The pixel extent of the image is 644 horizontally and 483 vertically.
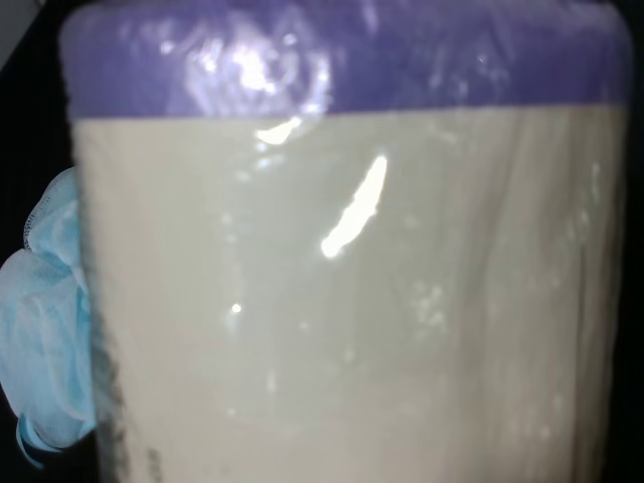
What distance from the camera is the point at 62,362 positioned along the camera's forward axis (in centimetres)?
28.0

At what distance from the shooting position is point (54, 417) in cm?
29.7

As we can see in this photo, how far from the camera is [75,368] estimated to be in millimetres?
281

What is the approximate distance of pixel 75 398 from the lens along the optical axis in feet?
0.945

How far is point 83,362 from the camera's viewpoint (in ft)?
0.914

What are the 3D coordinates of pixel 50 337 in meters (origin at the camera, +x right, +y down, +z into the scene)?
(-0.122, 0.045, 0.278)

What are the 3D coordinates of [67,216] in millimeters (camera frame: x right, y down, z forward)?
(-129, -11, 313)

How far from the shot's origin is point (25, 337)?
286 mm

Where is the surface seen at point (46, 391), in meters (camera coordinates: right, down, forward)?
(-0.130, 0.073, 0.292)

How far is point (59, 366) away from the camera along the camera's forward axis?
0.282m

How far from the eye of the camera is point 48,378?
288 millimetres

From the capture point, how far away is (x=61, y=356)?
0.279 meters
